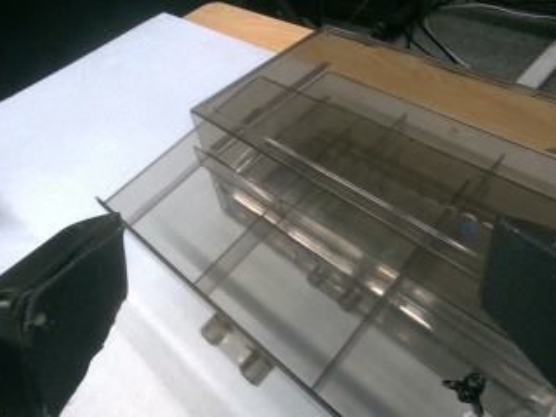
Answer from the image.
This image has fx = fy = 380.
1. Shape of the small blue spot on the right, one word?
Round
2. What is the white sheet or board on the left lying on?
A wooden surface
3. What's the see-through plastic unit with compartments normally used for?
It's used for storing and sorting small items.
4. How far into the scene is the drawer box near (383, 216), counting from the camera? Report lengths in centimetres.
Roughly 17.1 cm from the viewpoint.
